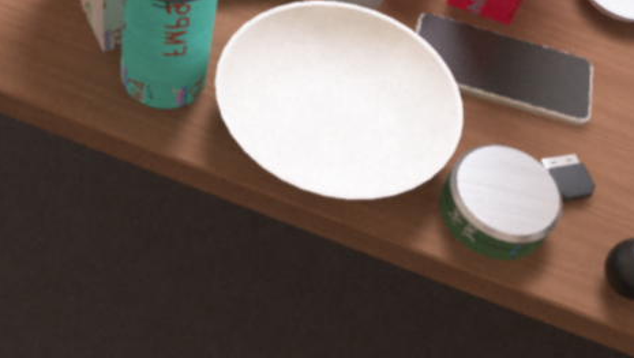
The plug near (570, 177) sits 694 millimetres from the camera.
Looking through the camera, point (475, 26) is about 775 millimetres away.
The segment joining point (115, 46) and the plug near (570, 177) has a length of 374 millimetres.
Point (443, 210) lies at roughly 655 millimetres from the camera.
